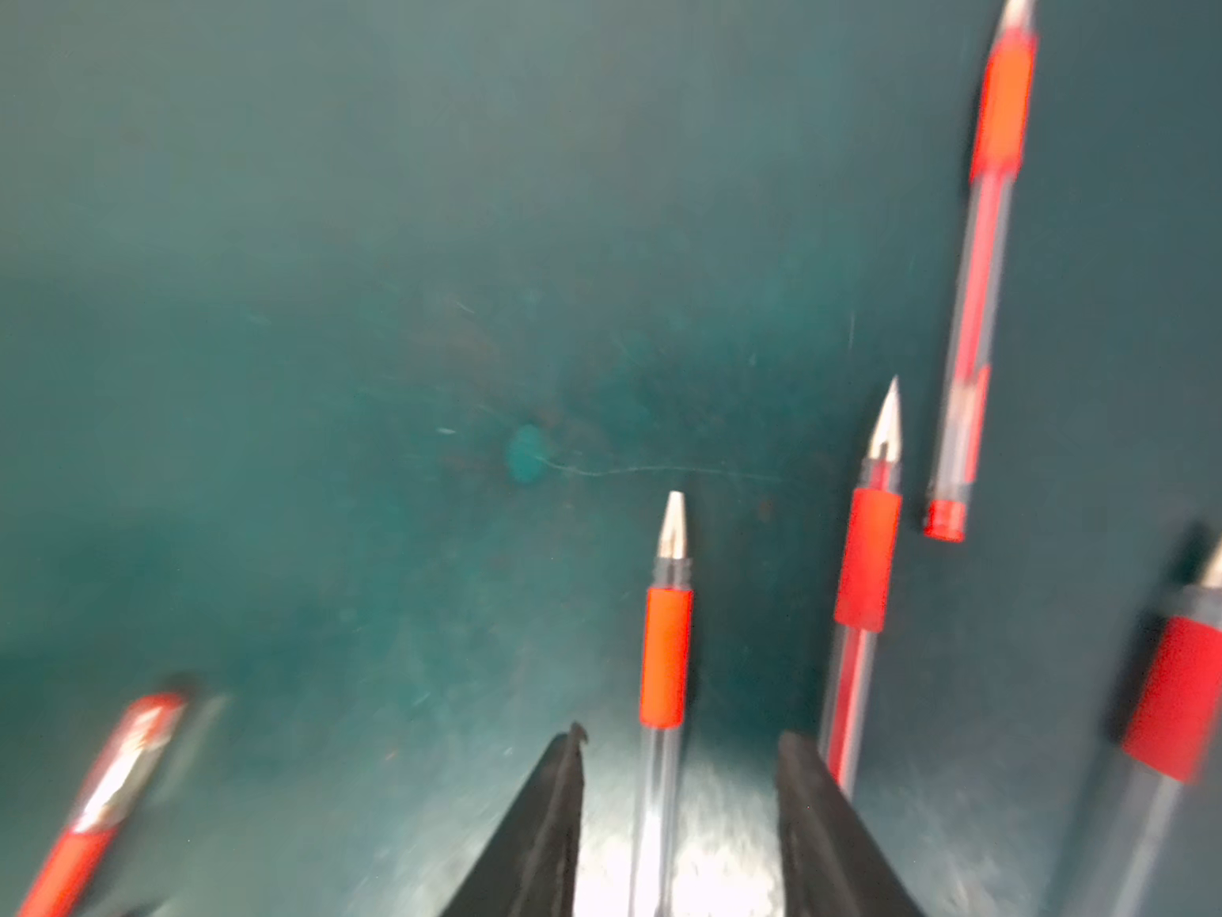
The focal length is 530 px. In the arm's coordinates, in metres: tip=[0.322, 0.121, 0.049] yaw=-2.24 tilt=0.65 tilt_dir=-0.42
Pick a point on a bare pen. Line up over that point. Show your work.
Bare pen: at (667, 650)
Spot straight below the gripper: (701, 708)
Gap right in the image ~ -0.007 m
Gap up in the image ~ 0.015 m
Image right, in the arm's axes = (cos(yaw), sin(yaw)) = (cos(-2.24), sin(-2.24)) = (-0.620, -0.784)
Image up, in the arm's axes = (-sin(yaw), cos(yaw)) = (0.784, -0.620)
Move = gap right * image right + gap up * image up = -0.007 * (-0.620, -0.784) + 0.015 * (0.784, -0.620) = (0.016, -0.004) m
Goal = tip + move = (0.322, 0.121) + (0.016, -0.004) = (0.338, 0.117) m
Distance to move = sqrt(0.016**2 + (-0.004)**2) = 0.016 m
Lined up already (within 0.02 m)? 0.016 < 0.02, so yes
